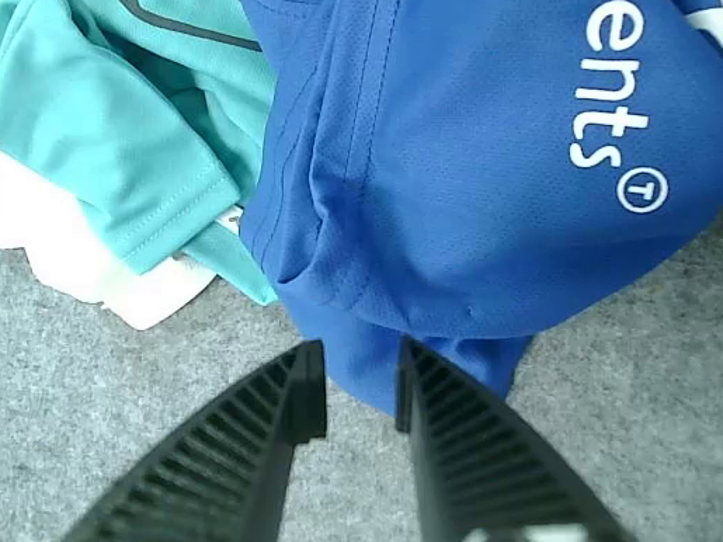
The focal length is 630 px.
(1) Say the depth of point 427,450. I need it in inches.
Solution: 4.0 inches
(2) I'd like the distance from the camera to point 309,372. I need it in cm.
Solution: 12.1 centimeters
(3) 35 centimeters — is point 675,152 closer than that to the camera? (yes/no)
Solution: yes
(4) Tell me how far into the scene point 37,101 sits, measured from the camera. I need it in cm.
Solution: 23.5 centimeters
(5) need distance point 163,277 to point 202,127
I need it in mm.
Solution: 64 millimeters
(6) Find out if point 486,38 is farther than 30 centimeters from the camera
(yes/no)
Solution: no
